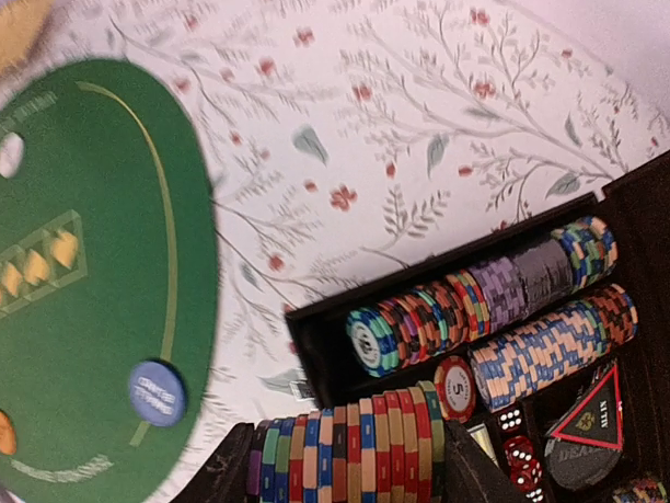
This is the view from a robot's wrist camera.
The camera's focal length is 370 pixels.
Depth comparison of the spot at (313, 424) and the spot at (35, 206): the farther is the spot at (35, 206).
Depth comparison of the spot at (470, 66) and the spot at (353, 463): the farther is the spot at (470, 66).
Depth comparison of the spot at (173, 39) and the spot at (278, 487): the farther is the spot at (173, 39).
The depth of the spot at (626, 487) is 0.162 meters.
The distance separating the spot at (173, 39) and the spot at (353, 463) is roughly 0.354 meters.
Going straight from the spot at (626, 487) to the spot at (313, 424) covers 0.243 meters.
